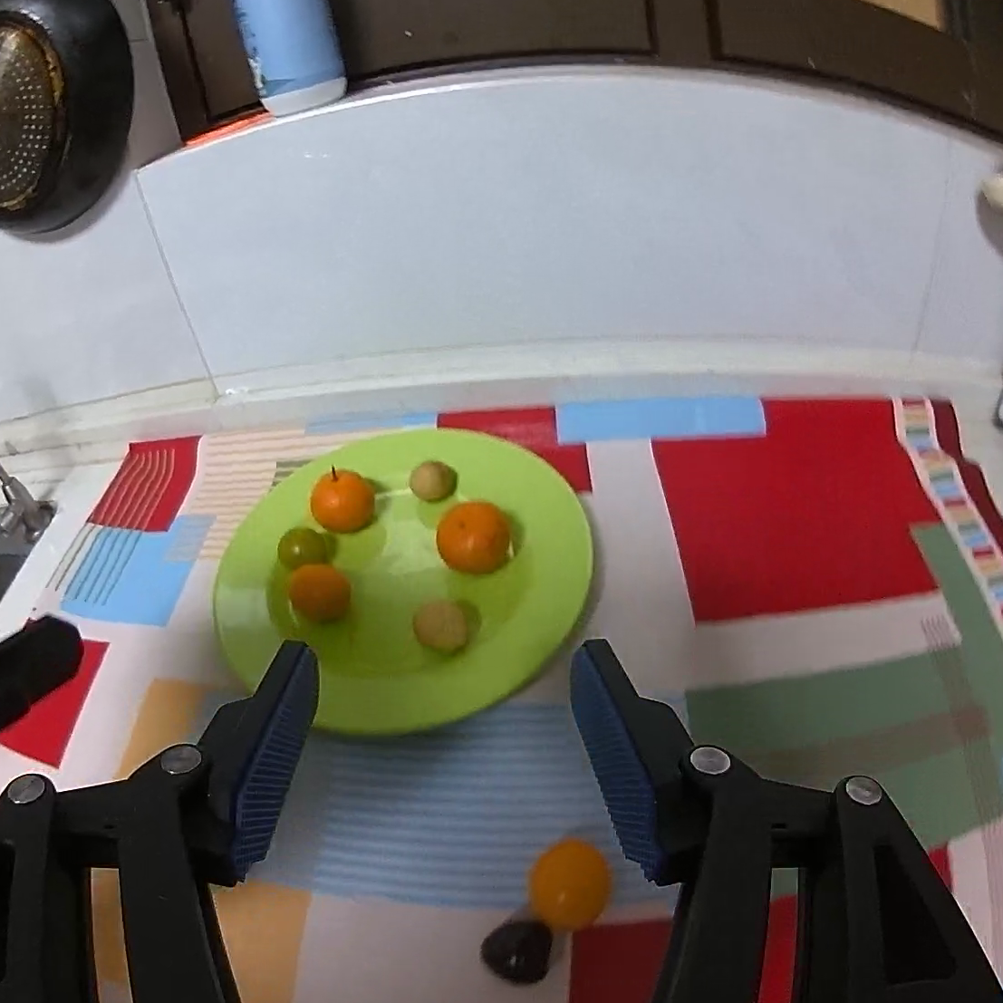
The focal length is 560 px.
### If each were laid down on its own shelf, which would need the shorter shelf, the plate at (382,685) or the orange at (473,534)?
The orange

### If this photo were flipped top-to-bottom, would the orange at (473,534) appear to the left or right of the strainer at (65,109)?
Right

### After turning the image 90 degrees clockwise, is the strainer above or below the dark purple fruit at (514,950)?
Above

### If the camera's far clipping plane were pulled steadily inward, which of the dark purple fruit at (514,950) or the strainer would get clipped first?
The strainer

